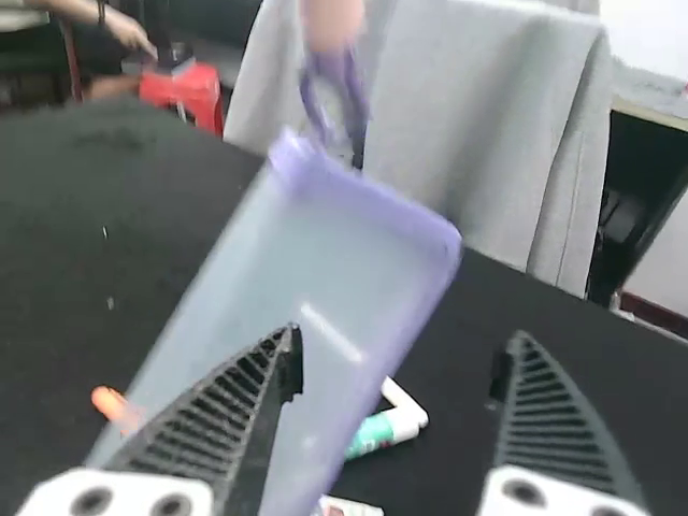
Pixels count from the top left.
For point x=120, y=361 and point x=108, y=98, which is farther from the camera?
point x=108, y=98
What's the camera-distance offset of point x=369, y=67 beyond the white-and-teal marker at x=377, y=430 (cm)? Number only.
32.5
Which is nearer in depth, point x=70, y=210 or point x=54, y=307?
point x=54, y=307
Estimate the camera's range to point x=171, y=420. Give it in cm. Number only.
9.1
